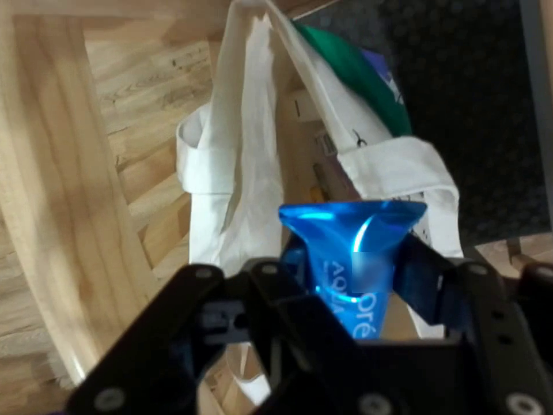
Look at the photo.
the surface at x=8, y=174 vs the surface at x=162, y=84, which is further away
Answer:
The surface at x=162, y=84
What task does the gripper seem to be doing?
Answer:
Packing or unpacking a bag
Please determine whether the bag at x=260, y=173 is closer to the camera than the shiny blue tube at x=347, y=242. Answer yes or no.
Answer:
No
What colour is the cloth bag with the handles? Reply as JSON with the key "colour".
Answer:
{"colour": "white"}
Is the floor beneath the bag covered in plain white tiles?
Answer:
No, it looks like wood.
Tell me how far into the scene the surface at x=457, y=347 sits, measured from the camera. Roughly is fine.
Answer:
About 9 cm
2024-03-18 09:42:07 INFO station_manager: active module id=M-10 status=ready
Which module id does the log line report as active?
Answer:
M-10
